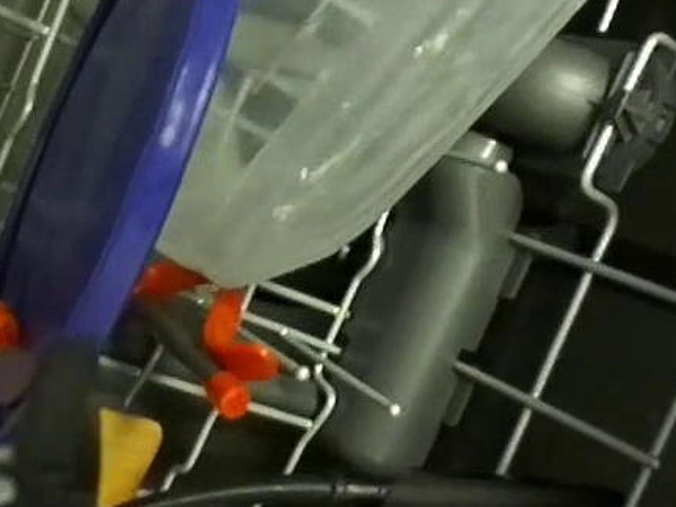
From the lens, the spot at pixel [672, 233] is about 42.0 centimetres away.
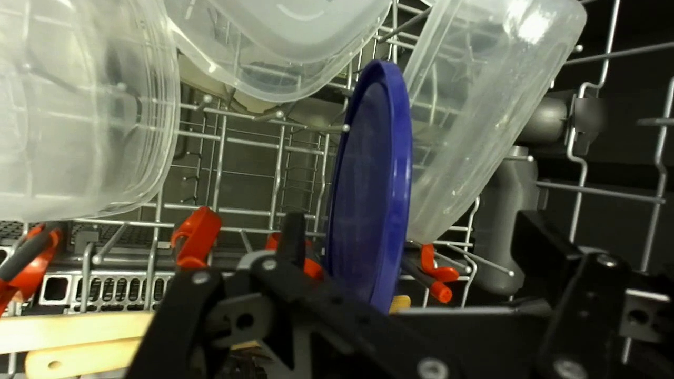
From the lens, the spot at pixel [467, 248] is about 38.6 centimetres away.
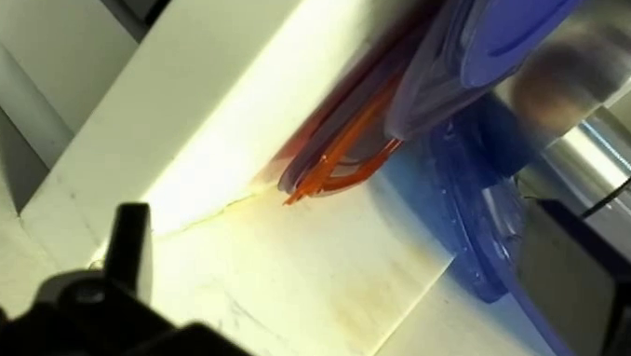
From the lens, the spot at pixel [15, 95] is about 30.5 centimetres away.
